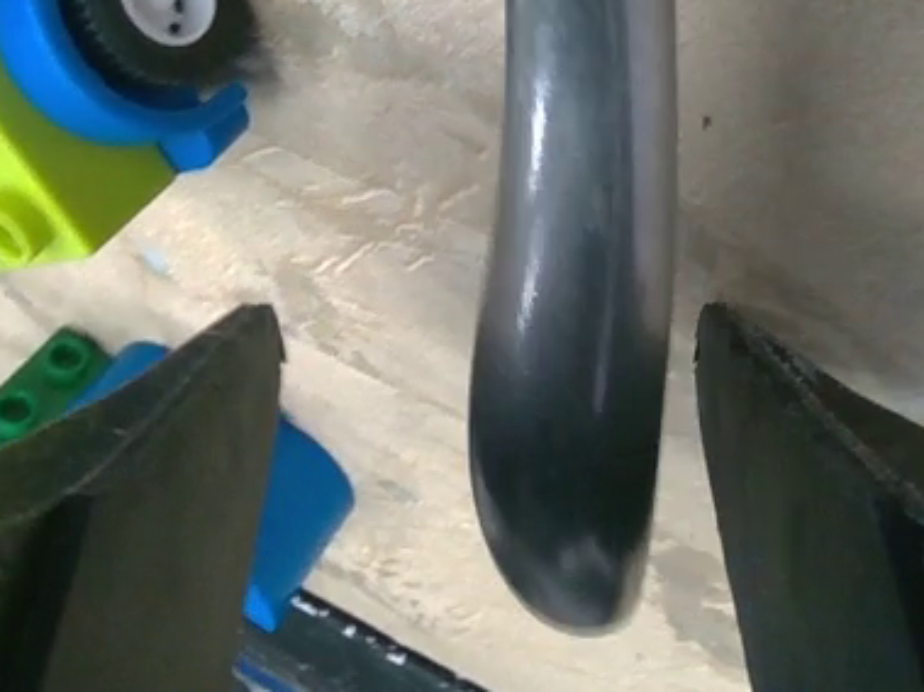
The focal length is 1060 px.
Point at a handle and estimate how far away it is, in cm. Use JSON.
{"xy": [571, 332], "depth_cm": 10.1}
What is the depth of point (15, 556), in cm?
6.7
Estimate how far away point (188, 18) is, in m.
0.142
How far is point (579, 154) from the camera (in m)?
0.095
